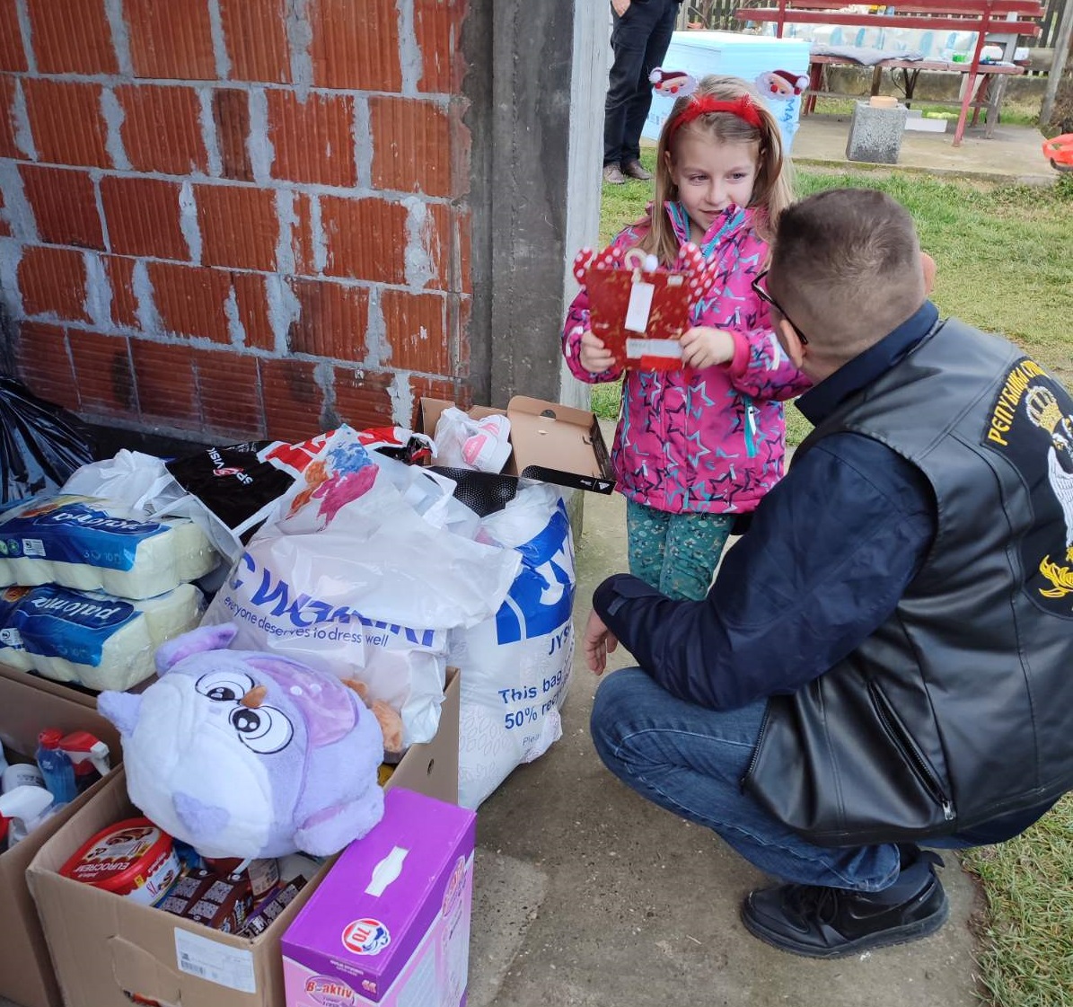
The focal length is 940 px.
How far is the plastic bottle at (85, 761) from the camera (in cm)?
168.1
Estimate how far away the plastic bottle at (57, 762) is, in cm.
167.3
